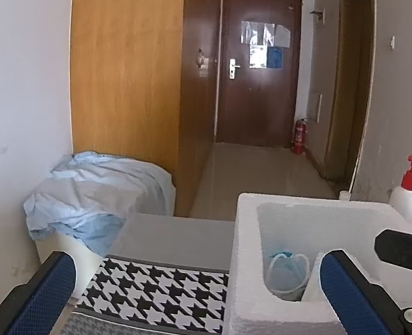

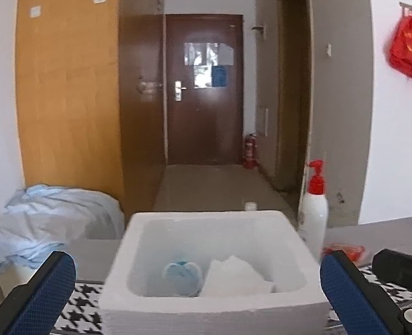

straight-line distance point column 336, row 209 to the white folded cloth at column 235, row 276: 64.9 in
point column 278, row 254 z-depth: 11.7 in
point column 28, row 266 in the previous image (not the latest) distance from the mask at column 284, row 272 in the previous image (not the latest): 49.9 in
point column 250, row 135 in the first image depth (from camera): 153.2 in
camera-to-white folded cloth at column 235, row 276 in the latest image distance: 12.3 in
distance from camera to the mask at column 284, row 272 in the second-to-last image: 11.0 in
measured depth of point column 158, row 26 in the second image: 117.6 in
